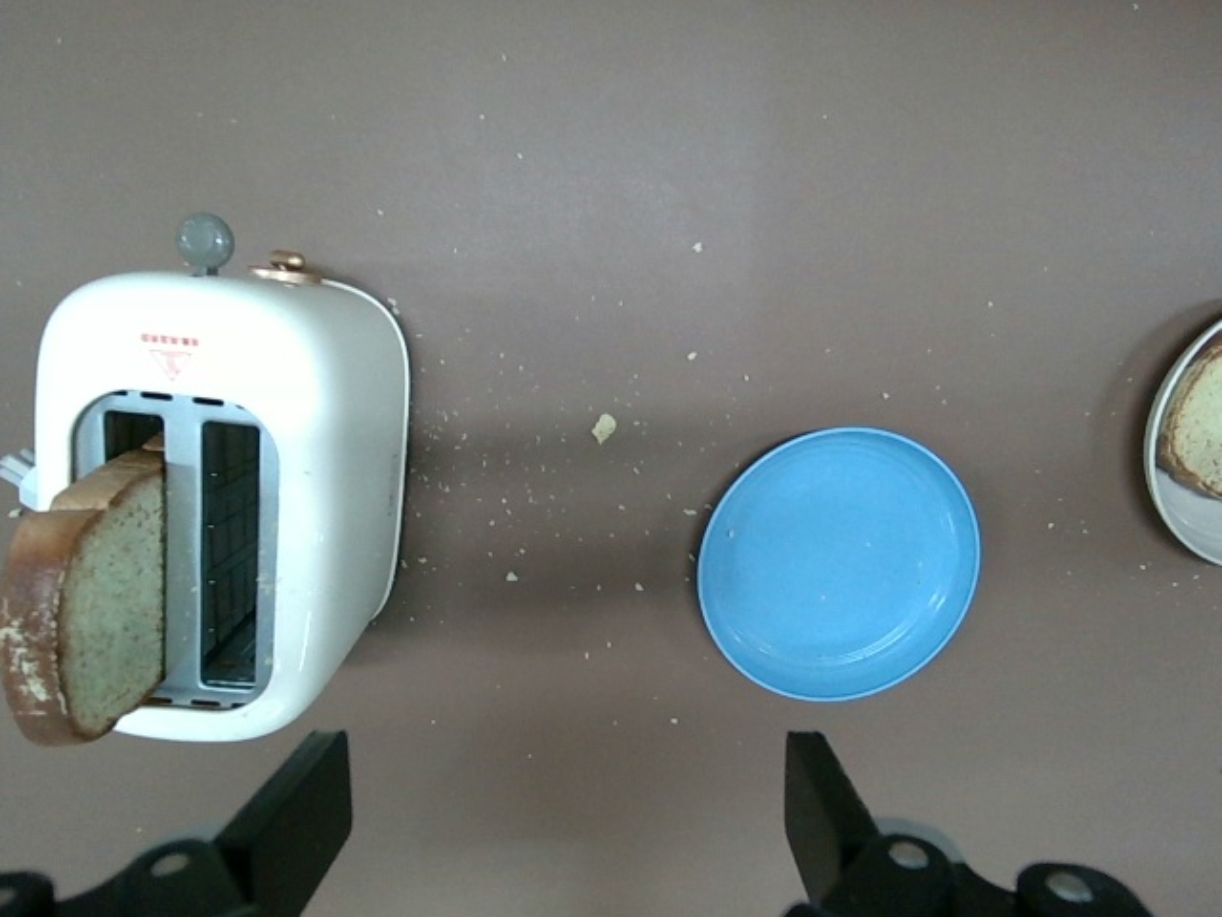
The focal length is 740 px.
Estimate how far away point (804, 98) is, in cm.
46.6
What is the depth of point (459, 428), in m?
0.495
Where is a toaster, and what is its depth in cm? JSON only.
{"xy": [270, 377], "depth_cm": 32.0}
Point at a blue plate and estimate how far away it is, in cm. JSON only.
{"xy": [837, 572], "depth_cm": 53.1}
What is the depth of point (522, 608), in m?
0.526
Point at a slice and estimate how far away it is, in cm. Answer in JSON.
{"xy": [83, 587], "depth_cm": 27.8}
